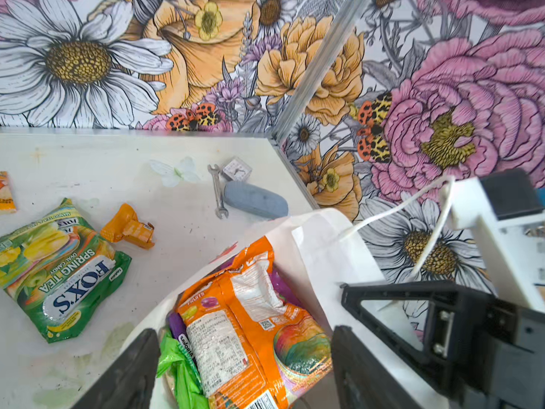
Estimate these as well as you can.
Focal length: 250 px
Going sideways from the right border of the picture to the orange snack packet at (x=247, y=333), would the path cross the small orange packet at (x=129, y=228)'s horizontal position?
No.
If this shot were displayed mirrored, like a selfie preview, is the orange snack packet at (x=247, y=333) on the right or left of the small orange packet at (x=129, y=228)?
Left.
